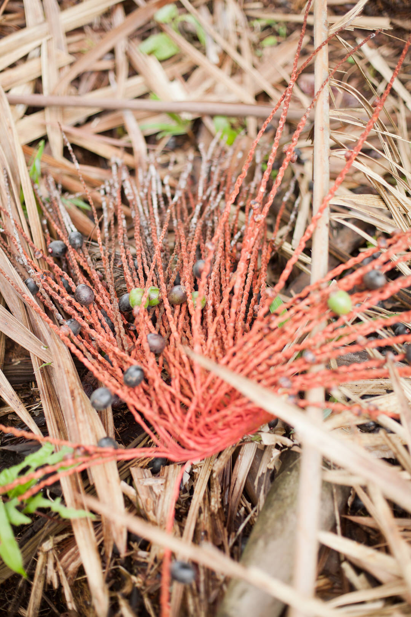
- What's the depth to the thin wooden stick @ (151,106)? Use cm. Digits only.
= 36.0
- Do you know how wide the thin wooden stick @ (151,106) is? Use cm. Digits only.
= 0.8
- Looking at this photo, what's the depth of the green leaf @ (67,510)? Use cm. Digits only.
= 19.8
